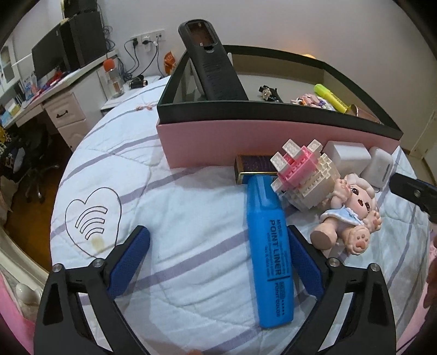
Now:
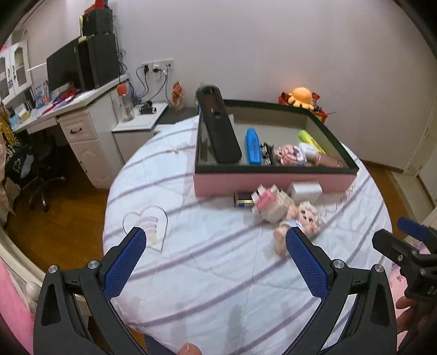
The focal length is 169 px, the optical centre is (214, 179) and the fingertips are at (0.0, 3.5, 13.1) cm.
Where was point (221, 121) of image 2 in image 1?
[215, 56]
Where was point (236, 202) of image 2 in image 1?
[239, 175]
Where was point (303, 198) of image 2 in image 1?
[346, 169]
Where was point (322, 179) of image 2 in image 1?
[366, 141]
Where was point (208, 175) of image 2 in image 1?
[188, 124]
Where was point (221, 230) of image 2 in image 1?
[212, 228]
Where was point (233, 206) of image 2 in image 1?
[233, 183]
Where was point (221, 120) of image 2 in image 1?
[215, 55]
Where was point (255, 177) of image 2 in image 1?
[273, 128]
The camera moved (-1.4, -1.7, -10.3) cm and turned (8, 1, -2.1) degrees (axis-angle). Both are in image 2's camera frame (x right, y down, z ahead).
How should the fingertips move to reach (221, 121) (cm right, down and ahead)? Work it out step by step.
Same point in image 1: (215, 56)
Lens distortion: too large to triangulate
Depth by eye: about 27.4 cm
Right of the camera: about 1.2 cm
Down from the camera: about -9.9 cm
From the fingertips = (right, down, depth) - fingertips = (1.2, -9.9, 27.4) - (0.0, 3.5, 13.1) = (1.2, -13.4, 14.3) cm
Between the fingers? no
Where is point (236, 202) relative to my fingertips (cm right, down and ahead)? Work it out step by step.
Same point in image 1: (239, 175)
Lens distortion: small
With the camera's turn undone = (239, 175) rotated by (-8, -1, 2.1) degrees = (236, 200)
Shift in y = 200 - 202 = -2 px, too small to triangulate
Depth by eye: about 22.6 cm
Right of the camera: about 3.1 cm
Down from the camera: about 3.1 cm
From the fingertips = (right, down, depth) - fingertips = (3.1, 3.1, 22.6) - (0.0, 3.5, 13.1) = (3.1, -0.4, 9.5) cm
Between the fingers? no
